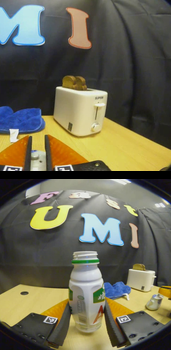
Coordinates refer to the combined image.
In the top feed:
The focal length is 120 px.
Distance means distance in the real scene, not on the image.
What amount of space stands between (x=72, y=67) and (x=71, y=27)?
260 mm

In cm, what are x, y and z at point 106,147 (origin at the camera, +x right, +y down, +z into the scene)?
(8.2, 19.2, 28.0)

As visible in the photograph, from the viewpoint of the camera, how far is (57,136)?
0.318m

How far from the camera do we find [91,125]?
0.336 m

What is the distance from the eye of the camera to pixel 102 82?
2.135 feet

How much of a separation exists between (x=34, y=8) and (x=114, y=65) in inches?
22.39

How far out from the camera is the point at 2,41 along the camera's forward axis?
368 millimetres

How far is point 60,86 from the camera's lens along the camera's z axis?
0.533 m

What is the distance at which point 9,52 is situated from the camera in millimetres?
390

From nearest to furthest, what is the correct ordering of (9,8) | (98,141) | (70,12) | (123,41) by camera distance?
(98,141) → (9,8) → (70,12) → (123,41)

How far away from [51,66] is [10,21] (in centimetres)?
34.5

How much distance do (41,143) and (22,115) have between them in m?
0.163

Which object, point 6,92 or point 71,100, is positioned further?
point 6,92

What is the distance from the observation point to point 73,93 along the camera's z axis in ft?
1.163

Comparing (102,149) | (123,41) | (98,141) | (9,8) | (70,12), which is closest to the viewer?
(102,149)

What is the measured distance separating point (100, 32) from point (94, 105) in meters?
0.542

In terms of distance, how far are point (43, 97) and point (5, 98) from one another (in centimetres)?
18.1

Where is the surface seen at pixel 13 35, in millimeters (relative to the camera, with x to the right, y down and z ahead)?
(-305, -276, 392)

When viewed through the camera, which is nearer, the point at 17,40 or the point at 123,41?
the point at 17,40

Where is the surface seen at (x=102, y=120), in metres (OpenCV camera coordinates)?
(0.069, 0.130, 0.372)

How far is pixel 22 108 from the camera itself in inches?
17.60

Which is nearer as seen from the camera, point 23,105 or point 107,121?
point 23,105

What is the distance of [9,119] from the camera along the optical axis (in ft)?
0.981
